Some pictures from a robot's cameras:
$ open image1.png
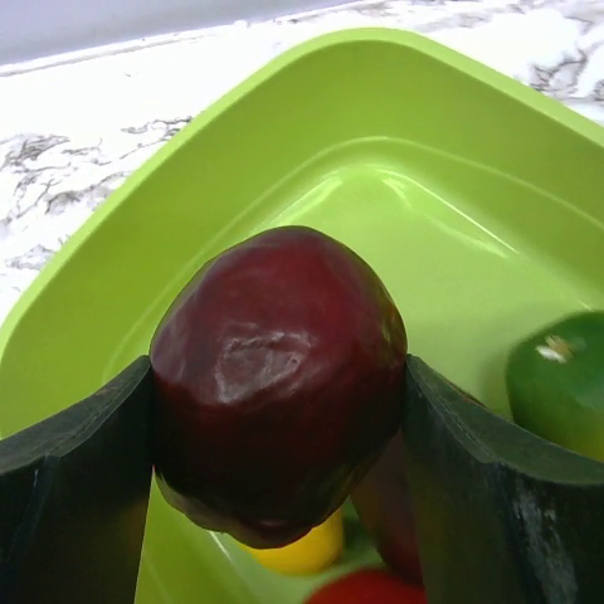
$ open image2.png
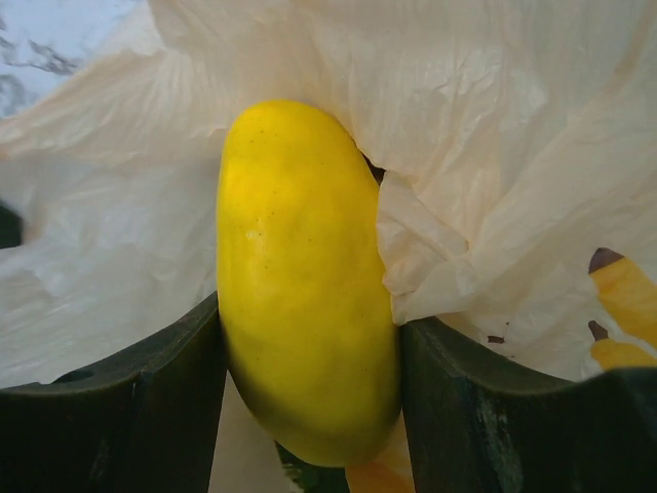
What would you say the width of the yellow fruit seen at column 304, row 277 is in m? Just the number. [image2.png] 0.049
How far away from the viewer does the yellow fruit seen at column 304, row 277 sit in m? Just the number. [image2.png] 0.108
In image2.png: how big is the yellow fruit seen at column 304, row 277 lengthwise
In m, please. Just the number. 0.112
